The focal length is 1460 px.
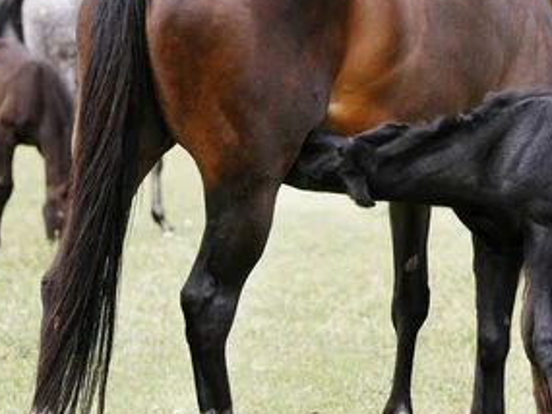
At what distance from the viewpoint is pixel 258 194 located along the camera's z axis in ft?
16.1

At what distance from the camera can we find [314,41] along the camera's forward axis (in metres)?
5.00

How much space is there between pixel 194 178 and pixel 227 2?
12091mm

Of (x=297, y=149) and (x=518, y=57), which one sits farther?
(x=518, y=57)

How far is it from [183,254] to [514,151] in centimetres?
654

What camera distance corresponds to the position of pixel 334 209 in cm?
1397

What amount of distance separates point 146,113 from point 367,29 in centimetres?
84

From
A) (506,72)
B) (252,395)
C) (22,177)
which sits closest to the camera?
(506,72)

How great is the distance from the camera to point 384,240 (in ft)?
38.4

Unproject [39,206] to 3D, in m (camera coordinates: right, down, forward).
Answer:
(-2.29, -0.01, 14.40)

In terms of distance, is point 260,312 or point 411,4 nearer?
point 411,4

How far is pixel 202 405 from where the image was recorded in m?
5.09

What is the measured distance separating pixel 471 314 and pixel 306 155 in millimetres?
4130

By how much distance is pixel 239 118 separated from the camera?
4.84 meters

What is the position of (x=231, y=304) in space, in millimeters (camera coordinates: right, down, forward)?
(-151, 333, 5016)

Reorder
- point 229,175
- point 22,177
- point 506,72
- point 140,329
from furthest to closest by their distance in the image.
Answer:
point 22,177, point 140,329, point 506,72, point 229,175

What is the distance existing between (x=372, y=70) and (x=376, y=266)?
5438 mm

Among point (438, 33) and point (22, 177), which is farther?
point (22, 177)

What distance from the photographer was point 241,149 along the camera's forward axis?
4.86 m

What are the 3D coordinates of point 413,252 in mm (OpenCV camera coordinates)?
(558, 185, 5927)

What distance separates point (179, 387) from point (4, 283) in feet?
10.4

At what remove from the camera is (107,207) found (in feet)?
16.1

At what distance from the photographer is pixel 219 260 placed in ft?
16.3
